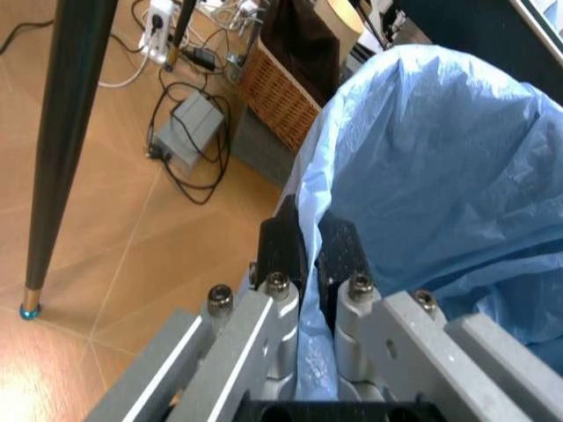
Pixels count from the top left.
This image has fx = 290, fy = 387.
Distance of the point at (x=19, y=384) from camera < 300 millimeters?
No
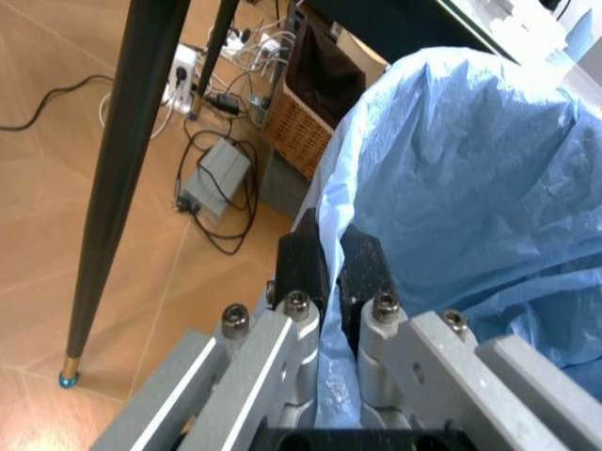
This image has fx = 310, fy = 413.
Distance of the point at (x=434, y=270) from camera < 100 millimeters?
No
